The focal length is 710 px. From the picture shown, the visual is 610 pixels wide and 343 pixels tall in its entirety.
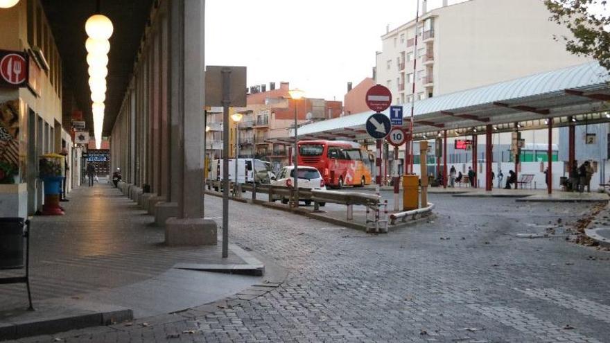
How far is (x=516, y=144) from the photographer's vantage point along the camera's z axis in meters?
41.1

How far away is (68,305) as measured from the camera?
22.6ft

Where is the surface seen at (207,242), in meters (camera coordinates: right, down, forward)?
(-1.70, 1.23, 12.38)

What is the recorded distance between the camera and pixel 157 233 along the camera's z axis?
14375 mm

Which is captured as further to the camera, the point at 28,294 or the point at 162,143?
the point at 162,143

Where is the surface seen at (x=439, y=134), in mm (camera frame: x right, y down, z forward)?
(9136, -2536, 48156)

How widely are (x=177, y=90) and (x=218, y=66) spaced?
595 centimetres

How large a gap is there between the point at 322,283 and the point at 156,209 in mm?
7923

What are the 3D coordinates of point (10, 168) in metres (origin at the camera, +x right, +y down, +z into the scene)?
(-5.48, -0.05, 13.23)

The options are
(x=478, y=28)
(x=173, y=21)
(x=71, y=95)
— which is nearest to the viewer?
(x=173, y=21)

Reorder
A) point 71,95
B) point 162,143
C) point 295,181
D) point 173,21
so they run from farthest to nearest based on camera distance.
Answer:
point 71,95 → point 295,181 → point 162,143 → point 173,21

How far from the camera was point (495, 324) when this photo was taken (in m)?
6.56

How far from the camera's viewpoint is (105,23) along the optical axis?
44.1ft

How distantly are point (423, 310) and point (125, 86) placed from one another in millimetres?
31556

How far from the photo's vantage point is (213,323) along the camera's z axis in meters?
6.62

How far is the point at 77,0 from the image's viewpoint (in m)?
18.9

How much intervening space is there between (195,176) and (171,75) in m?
4.00

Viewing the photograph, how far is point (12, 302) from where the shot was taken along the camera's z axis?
693 centimetres

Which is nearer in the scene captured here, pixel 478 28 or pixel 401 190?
pixel 401 190

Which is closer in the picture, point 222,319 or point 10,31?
point 222,319

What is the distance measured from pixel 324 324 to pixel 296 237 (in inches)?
344

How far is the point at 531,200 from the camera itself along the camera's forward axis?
30.5m

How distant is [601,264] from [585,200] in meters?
20.1
